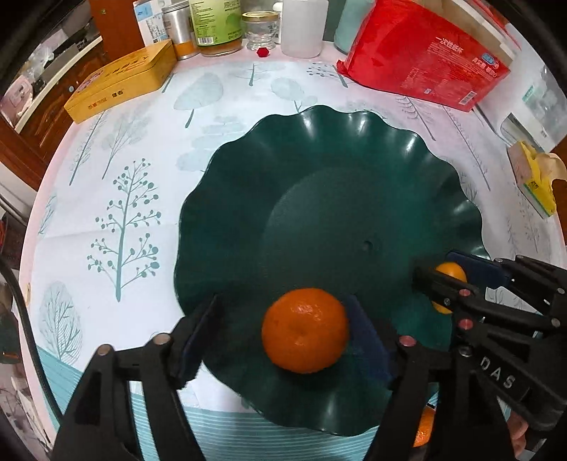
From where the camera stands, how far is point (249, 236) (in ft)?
0.466

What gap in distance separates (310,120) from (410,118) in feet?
0.502

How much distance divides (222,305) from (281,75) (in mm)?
261

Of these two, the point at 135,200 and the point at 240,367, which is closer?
the point at 240,367

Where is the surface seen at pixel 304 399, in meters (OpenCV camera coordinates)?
(0.013, 0.093, 0.103)

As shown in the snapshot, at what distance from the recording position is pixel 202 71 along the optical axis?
0.217 m

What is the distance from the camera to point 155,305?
13.0 cm

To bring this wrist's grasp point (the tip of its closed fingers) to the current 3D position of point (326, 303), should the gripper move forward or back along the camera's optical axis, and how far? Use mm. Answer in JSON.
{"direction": "back", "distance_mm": 29}

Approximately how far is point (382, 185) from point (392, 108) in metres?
0.136

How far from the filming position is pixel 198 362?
0.076 meters

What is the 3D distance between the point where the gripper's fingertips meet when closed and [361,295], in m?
0.053

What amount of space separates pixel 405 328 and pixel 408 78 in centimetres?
28.2

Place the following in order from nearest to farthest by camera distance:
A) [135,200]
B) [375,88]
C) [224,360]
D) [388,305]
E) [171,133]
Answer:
1. [224,360]
2. [388,305]
3. [135,200]
4. [171,133]
5. [375,88]

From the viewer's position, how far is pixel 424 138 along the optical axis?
193 millimetres

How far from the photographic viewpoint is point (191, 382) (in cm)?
11.5

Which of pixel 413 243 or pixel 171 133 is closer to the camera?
pixel 413 243

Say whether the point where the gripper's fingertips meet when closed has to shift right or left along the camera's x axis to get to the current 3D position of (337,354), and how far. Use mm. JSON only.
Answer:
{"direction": "right", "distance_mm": 28}

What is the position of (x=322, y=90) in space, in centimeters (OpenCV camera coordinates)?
(4.6, -17.3, 20.6)

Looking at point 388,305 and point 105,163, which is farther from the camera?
point 105,163

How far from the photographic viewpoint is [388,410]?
0.043m

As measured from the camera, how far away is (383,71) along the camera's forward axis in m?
0.181

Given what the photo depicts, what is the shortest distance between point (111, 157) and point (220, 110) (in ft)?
0.425

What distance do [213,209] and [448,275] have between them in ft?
0.509

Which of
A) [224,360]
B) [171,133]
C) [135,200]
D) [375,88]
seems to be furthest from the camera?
[375,88]

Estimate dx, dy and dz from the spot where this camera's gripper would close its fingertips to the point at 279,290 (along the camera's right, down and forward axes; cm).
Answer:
(-0.2, -0.4, 0.2)

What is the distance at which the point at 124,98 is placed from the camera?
195 millimetres

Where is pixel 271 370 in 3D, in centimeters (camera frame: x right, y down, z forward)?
(-0.6, 7.5, 11.0)
